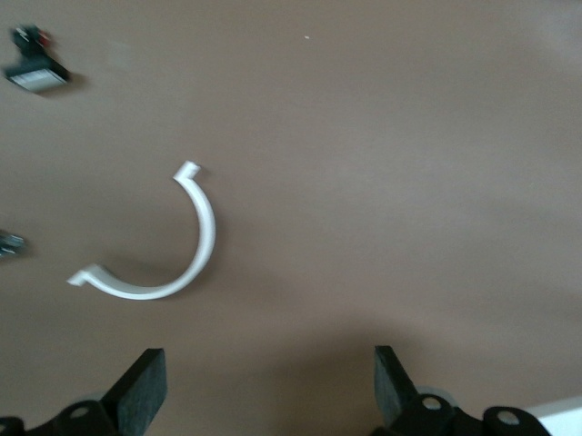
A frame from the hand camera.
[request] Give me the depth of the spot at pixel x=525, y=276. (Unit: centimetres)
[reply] about 43.8 cm
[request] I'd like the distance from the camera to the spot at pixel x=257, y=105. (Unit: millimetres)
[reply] about 405 mm
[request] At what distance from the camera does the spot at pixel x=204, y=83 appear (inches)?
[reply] about 15.8 in
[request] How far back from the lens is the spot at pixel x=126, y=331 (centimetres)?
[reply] about 42.4 cm
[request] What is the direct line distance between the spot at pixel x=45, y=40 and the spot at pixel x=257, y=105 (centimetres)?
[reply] about 24.2 cm
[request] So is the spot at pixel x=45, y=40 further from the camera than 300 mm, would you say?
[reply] yes
